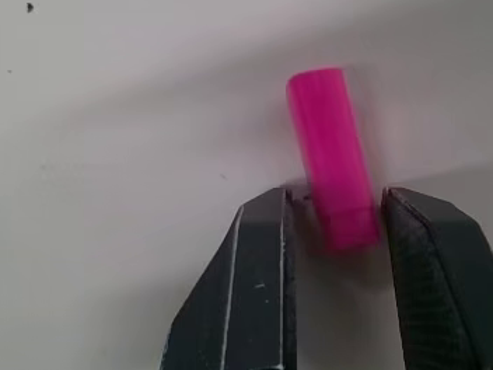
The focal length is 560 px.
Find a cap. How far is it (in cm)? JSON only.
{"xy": [327, 147], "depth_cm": 9.2}
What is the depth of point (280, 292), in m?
0.067
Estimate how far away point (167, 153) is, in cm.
10.3
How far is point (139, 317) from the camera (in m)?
0.100
